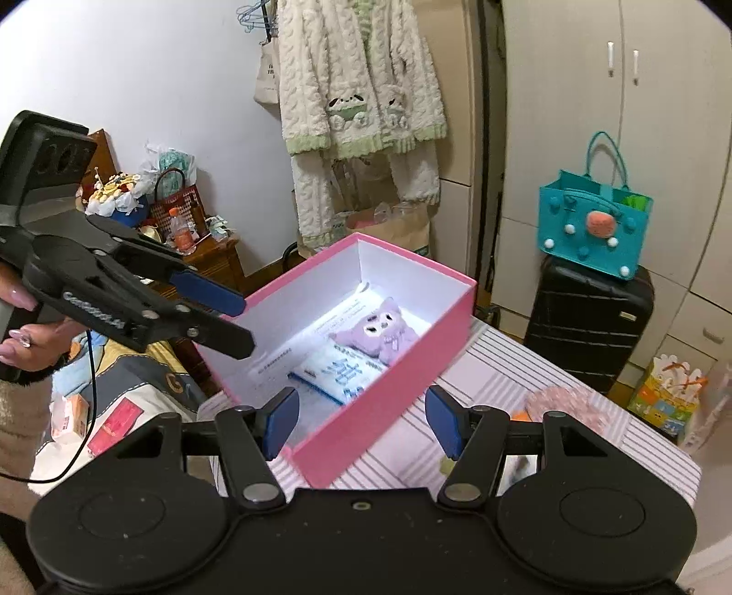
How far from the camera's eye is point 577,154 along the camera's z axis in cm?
75.0

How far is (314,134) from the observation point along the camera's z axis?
0.832 m

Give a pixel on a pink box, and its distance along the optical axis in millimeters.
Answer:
[389,385], 327 millimeters

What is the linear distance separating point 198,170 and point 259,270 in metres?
0.624

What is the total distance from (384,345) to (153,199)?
1.142 meters

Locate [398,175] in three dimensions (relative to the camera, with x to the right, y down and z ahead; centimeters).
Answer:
(14.8, -54.9, 123.1)

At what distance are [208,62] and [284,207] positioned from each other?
822 mm

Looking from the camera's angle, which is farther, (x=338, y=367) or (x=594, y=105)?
(x=594, y=105)

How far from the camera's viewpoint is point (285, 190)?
1574 millimetres

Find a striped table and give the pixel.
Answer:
(503,366)

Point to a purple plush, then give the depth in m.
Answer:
(380, 332), 0.444 m

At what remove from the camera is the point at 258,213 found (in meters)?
1.542

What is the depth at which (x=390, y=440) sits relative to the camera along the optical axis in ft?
1.214

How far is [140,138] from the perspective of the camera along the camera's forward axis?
99.7 centimetres

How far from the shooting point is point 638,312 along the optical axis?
0.675 metres

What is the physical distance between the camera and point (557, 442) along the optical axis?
0.224 feet

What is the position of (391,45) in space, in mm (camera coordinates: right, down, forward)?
(101, -860, 820)

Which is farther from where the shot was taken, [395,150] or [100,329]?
[395,150]

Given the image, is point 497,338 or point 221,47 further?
point 221,47

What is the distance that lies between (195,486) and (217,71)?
1551 millimetres

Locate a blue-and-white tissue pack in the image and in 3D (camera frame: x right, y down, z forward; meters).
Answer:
(339, 373), at (-0.026, 0.070, 0.425)
